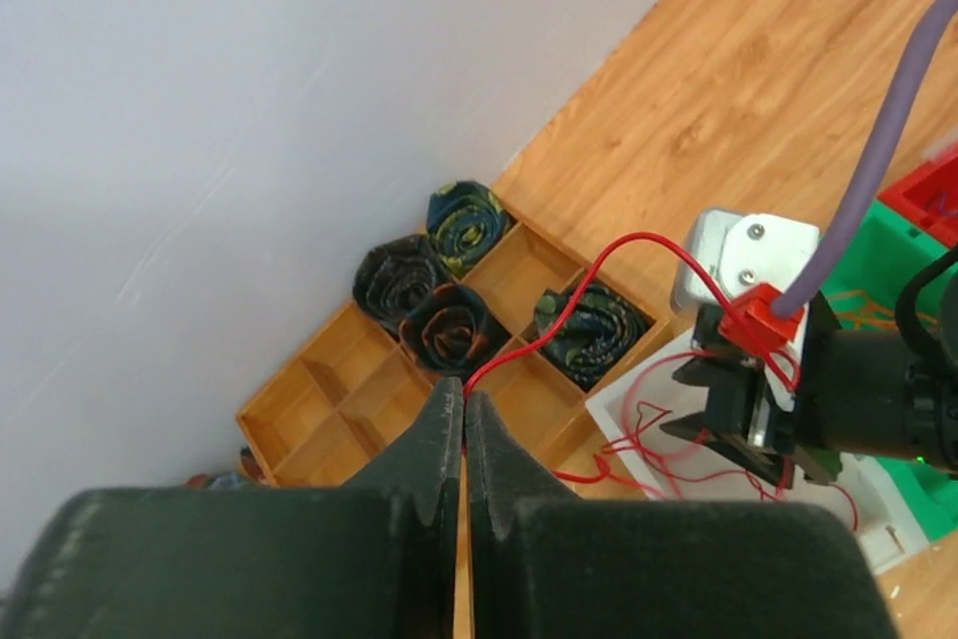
I need the width of the plaid cloth near (467, 216). Use a full sentence.
From the image, the width of the plaid cloth near (467, 216) is estimated at 3.1 inches.
Find the distance between the wooden divided box and the camera. Use a full sentence.
The camera sees the wooden divided box at a depth of 22.0 inches.
Looking at this photo, what's the depth of the plaid cloth near (467, 216)? Use a full sentence.
The camera sees the plaid cloth near (467, 216) at a depth of 22.8 inches.
